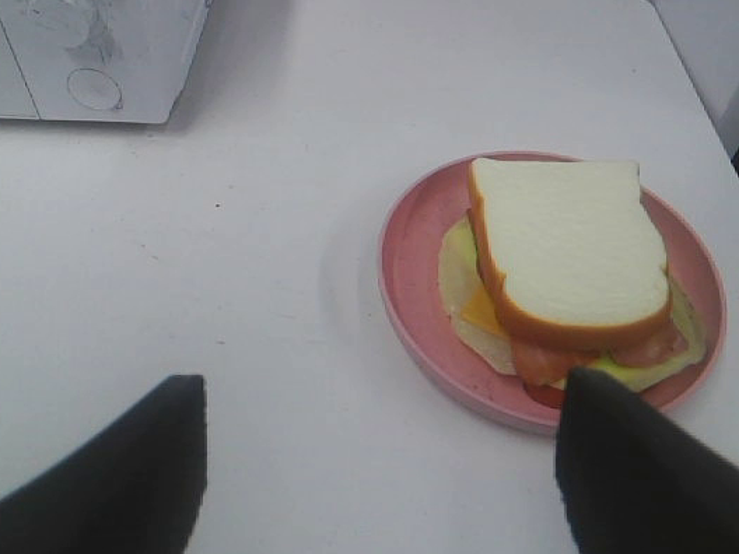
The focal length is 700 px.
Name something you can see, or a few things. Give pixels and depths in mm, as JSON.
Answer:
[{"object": "sandwich", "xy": [573, 246], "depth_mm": 398}, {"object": "plate", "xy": [407, 255], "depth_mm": 449}]

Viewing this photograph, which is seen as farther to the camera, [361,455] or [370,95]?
[370,95]

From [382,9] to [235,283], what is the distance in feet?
1.10

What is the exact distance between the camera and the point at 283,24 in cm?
61.8

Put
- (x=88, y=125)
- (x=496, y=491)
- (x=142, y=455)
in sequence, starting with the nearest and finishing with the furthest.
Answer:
1. (x=142, y=455)
2. (x=496, y=491)
3. (x=88, y=125)

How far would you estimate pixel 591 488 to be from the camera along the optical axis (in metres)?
0.11

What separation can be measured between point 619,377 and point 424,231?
0.500ft

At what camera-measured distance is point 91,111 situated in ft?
1.63

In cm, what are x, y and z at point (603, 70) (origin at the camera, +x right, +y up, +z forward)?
(20.1, 17.7, 59.1)

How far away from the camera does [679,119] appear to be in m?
0.55

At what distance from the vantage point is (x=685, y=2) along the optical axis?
59.7 cm

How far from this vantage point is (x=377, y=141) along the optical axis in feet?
1.73

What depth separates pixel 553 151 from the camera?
526 mm

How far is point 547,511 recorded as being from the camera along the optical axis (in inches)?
14.33

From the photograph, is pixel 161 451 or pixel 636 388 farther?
pixel 636 388

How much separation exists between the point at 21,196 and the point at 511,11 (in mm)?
446

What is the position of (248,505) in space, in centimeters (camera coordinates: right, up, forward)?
(-6.1, -11.5, 36.2)

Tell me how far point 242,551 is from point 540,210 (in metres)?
0.25
